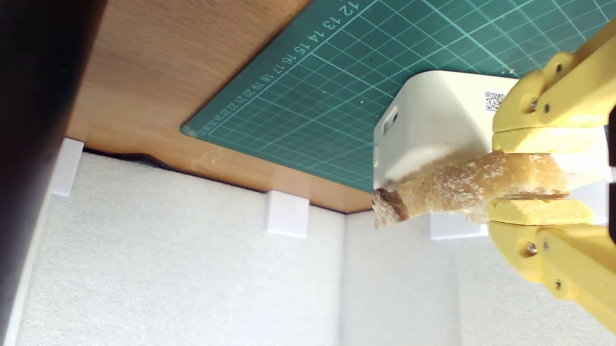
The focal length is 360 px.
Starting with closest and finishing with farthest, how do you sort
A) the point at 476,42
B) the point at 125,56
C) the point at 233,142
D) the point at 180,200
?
the point at 476,42 < the point at 125,56 < the point at 233,142 < the point at 180,200

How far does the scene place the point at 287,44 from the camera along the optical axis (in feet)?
0.76

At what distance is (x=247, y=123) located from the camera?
1.121ft

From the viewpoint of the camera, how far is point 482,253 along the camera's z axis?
44.0 centimetres

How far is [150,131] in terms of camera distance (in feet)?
1.27

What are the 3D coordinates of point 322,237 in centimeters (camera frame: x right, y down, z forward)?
(4.2, 10.4, 61.6)

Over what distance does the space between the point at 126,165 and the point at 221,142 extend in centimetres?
15.0

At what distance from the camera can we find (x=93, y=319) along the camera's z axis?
0.41 m

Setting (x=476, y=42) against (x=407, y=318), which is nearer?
(x=476, y=42)

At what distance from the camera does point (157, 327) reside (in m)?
0.44

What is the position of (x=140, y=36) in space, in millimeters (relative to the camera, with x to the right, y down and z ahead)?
(-105, -94, 241)

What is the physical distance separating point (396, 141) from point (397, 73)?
0.155 feet

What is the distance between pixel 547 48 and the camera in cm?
21.1

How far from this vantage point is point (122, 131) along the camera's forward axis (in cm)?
39.2

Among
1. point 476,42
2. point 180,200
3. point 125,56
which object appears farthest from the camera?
point 180,200

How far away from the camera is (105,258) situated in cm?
42.3

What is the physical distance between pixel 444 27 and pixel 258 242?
16.17 inches

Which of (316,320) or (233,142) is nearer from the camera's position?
(233,142)

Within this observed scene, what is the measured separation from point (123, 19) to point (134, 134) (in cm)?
19.0

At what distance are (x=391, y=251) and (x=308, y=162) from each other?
8.95 inches

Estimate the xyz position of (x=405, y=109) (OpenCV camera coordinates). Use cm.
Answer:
(7.5, -4.8, 25.0)

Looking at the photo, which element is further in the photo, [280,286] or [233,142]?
[280,286]

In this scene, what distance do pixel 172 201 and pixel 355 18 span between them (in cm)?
36.3
